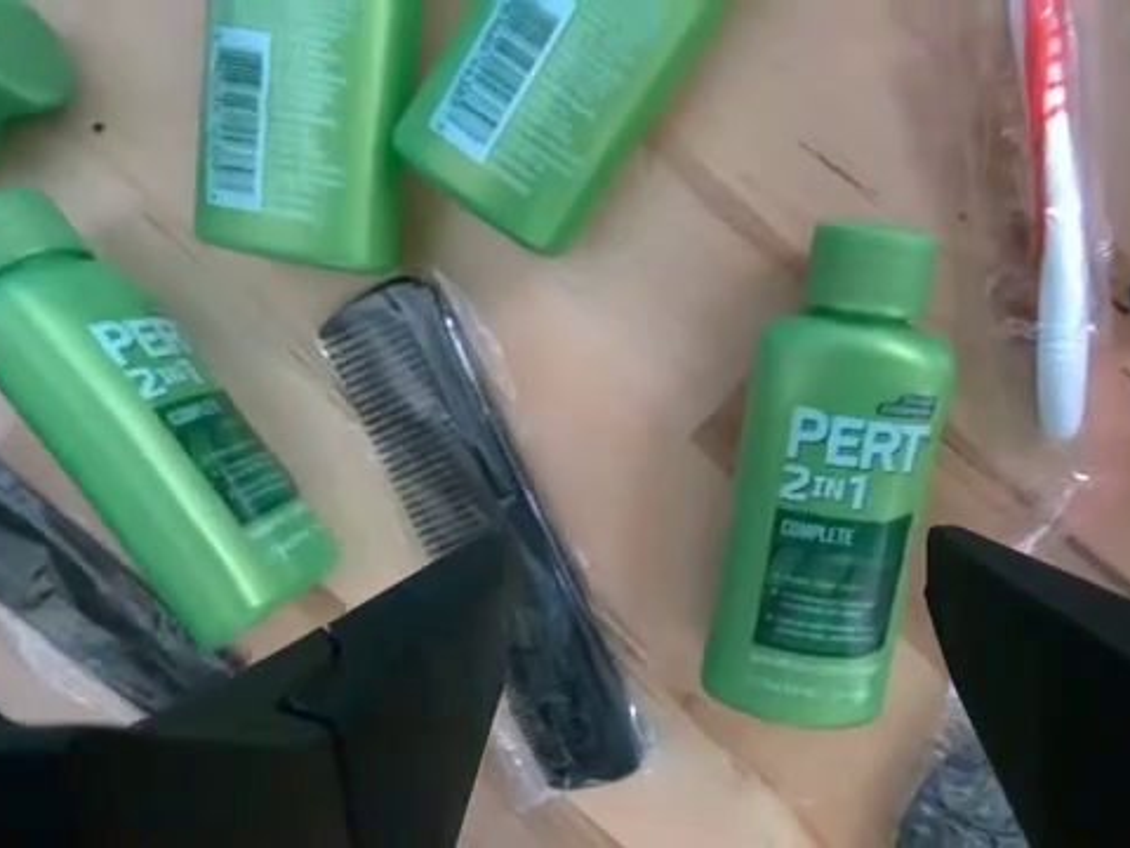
Could you tell me the width of the green Pert bottle at pixel column 820, row 481? Tell me briefly. Approximately 4 centimeters.
What would the green Pert bottle at pixel column 820, row 481 measure tip to tip? Tell me briefly. I'd say 10 centimeters.
Camera-to-green Pert bottle at pixel column 820, row 481 range? Tell me briefly. Around 14 centimeters.
